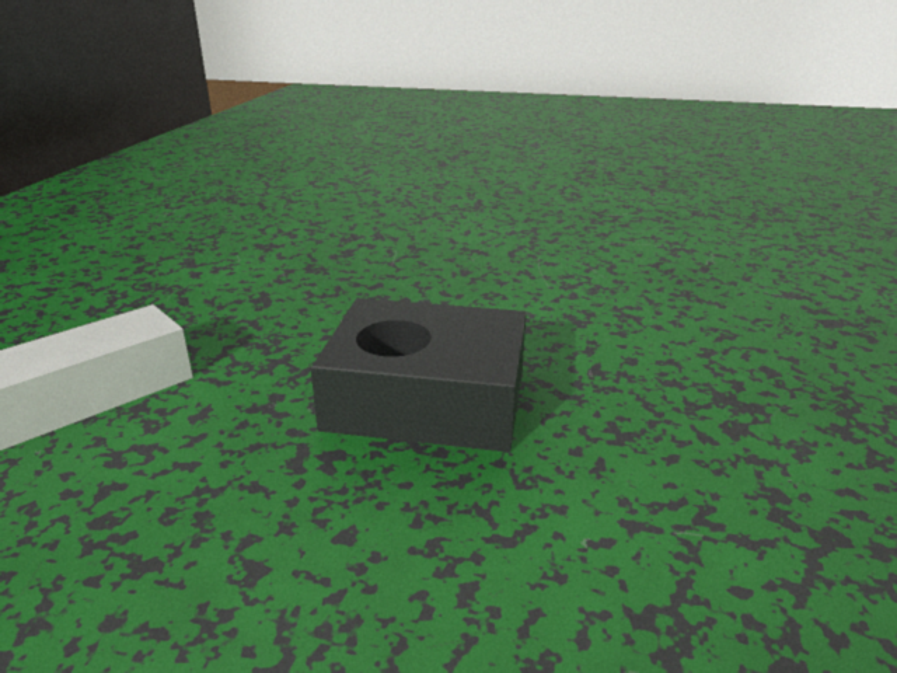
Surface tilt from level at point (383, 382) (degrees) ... 89°
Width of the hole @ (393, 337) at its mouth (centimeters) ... 3 cm
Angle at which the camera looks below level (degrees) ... 29°
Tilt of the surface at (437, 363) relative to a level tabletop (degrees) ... 0°
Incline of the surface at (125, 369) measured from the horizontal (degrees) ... 90°
